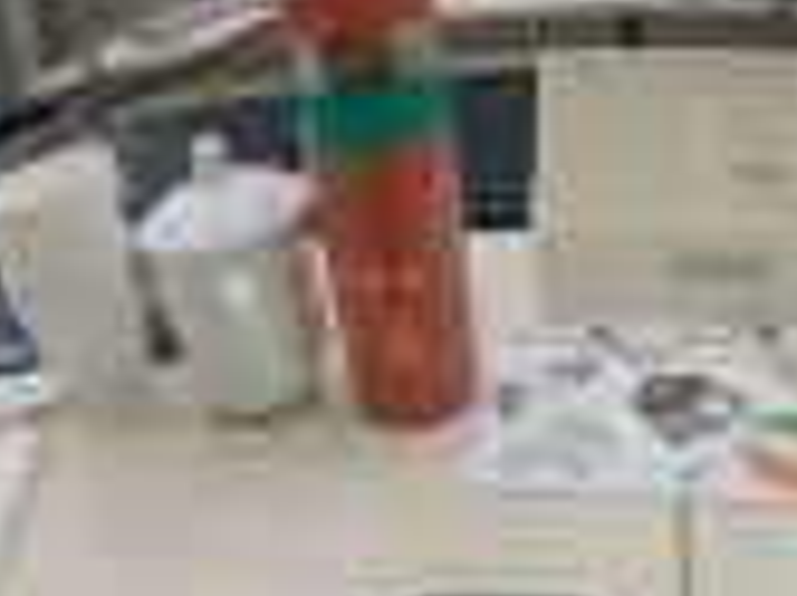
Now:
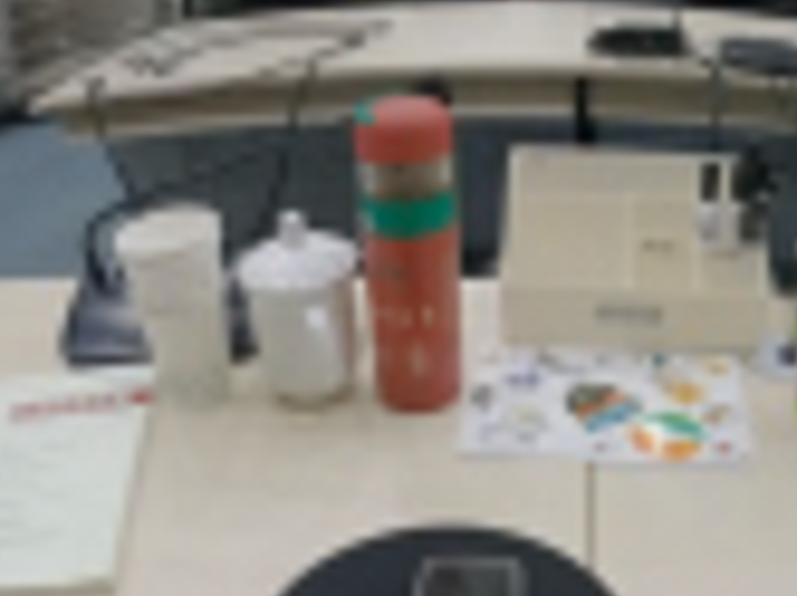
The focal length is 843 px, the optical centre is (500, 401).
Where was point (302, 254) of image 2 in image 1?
[221, 197]
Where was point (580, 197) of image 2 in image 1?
[640, 108]
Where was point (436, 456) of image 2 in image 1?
[438, 495]
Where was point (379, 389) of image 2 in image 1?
[354, 392]
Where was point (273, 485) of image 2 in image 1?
[188, 548]
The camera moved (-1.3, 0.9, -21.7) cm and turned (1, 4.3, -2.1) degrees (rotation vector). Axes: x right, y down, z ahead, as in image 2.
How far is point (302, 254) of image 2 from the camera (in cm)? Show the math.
Match in image 1: (221, 197)
Lens distortion: too large to triangulate
Depth by eye ≈ 59.0 cm
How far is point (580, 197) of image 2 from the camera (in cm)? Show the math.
Match in image 1: (640, 108)
Lens distortion: too large to triangulate
Depth by eye ≈ 72.9 cm
